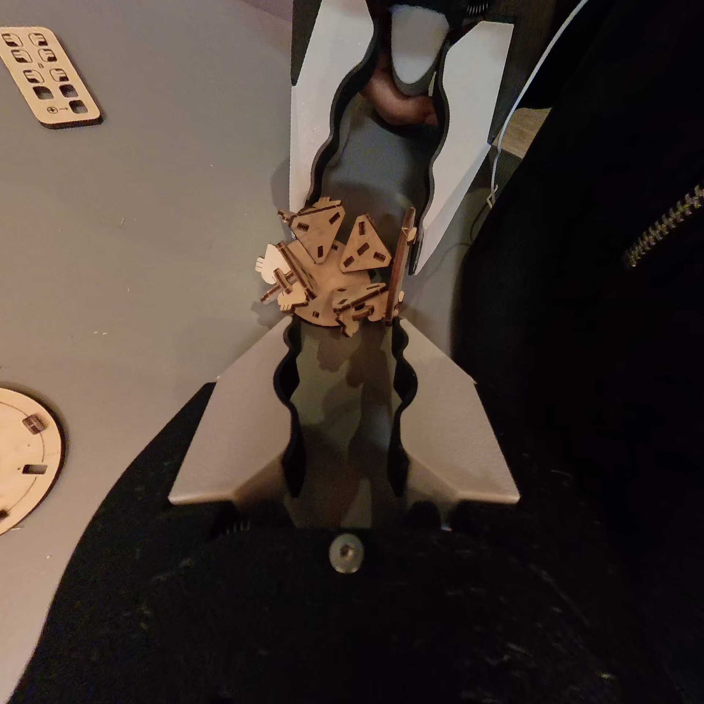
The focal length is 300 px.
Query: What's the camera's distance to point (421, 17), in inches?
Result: Roughly 5.3 in from the viewpoint.
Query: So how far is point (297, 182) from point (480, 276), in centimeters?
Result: Best guess: 11.6 cm.
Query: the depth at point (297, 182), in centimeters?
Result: Depth: 14.4 cm.
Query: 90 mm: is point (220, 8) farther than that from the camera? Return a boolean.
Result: true
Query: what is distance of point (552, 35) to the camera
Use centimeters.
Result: The depth is 17.0 cm.
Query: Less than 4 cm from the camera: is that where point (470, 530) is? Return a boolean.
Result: false
